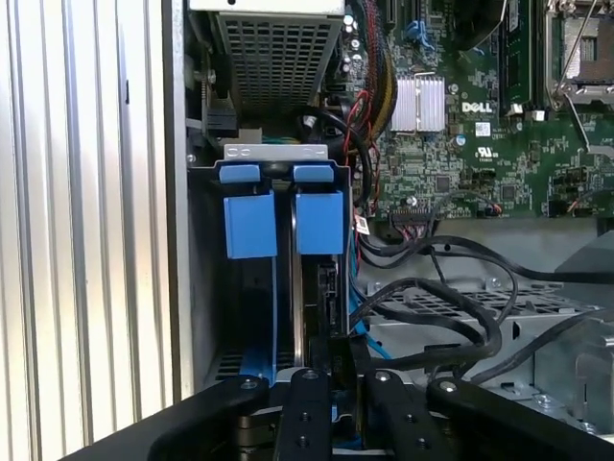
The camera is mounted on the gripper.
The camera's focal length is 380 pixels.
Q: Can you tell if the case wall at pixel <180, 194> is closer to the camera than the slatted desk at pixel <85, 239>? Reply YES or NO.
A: YES
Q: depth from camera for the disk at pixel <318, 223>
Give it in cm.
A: 16.4 centimetres
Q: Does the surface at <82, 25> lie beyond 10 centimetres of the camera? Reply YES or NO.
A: YES
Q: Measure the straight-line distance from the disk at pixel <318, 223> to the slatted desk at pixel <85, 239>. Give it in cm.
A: 22.1 centimetres
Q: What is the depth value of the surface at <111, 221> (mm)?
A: 298 millimetres
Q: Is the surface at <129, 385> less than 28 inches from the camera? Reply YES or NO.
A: YES
